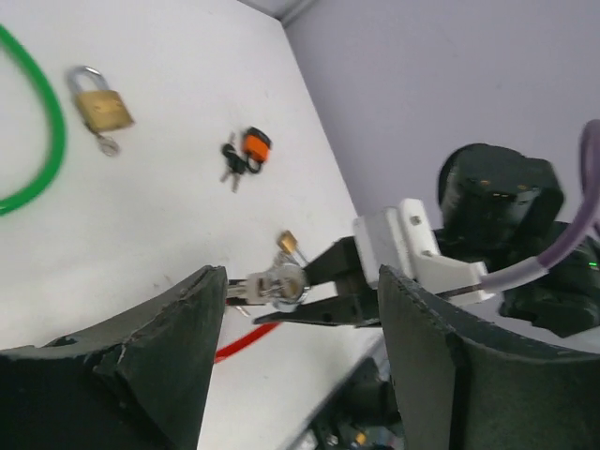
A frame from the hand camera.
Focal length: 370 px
**Question:** Tell me the actual length of the brass padlock at 103,110. Reply in plain English.
**Answer:** Maybe 7.6 cm.

**Question:** Range to the brass padlock at 103,110? Reply in plain English.
**Answer:** Roughly 38.3 cm from the viewpoint.

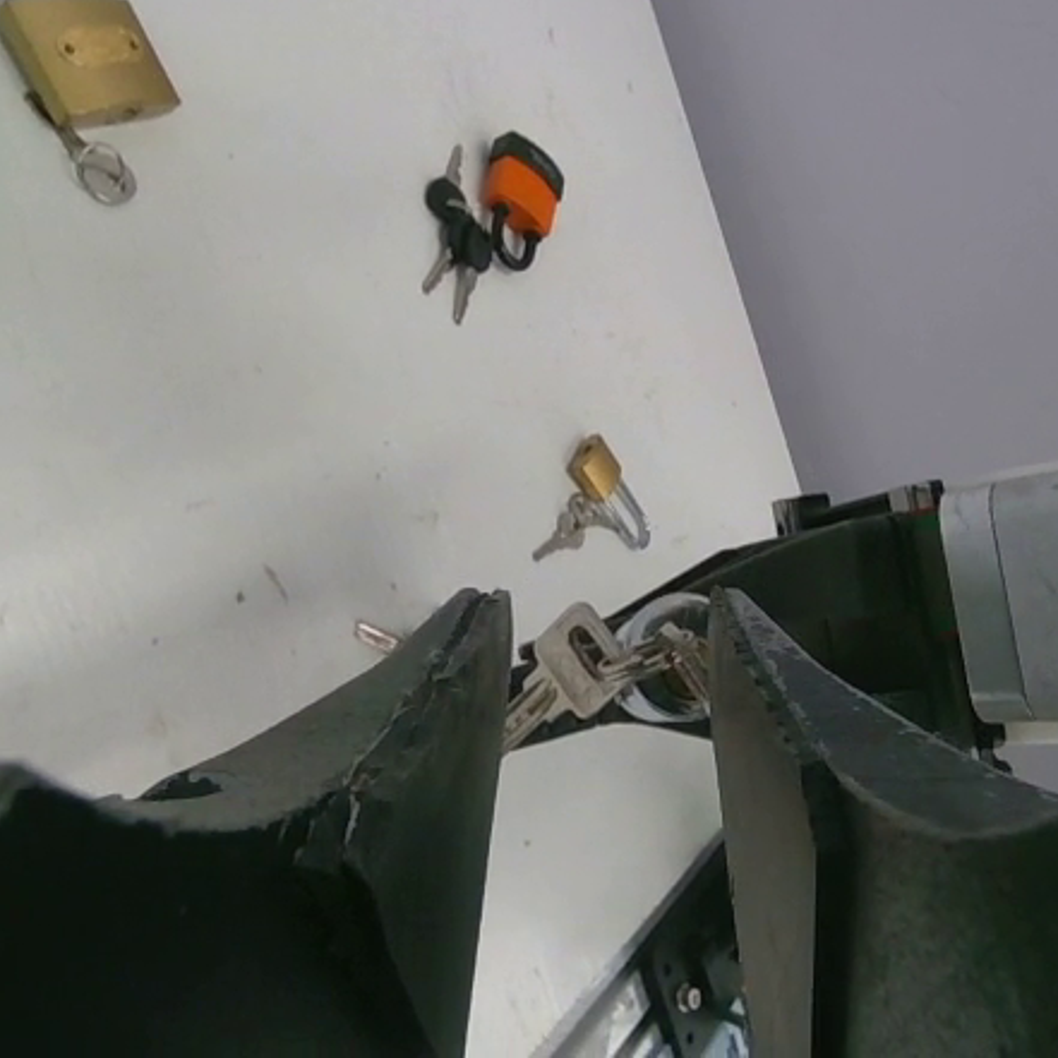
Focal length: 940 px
**Question:** Tell me the actual length of the orange padlock at 521,193. Reply in plain English.
**Answer:** Maybe 7.1 cm.

**Question:** Range to the brass padlock at 85,56? Reply in plain English.
**Answer:** Roughly 31.8 cm from the viewpoint.

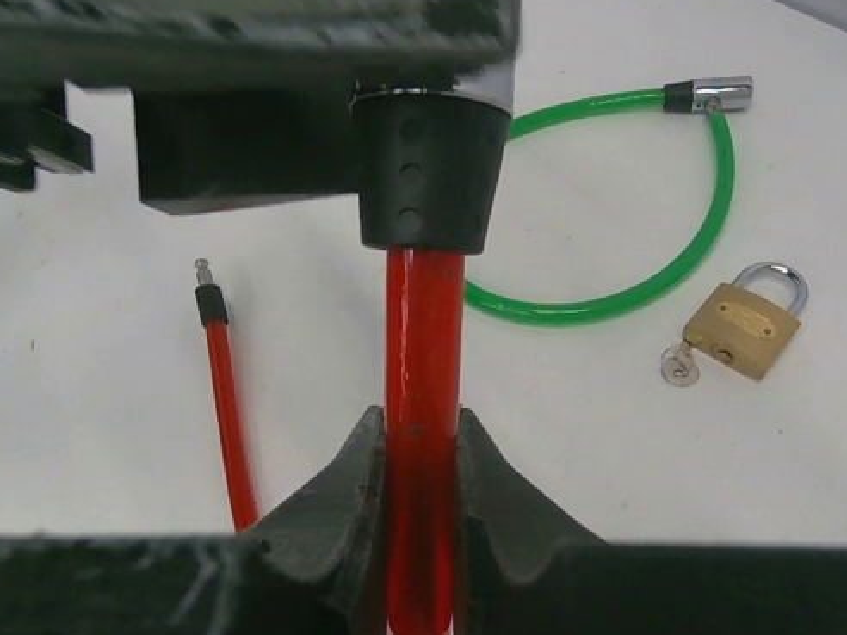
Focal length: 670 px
**Question:** Range to the brass padlock at 739,329? Reply in plain English.
**Answer:** Roughly 35.9 cm from the viewpoint.

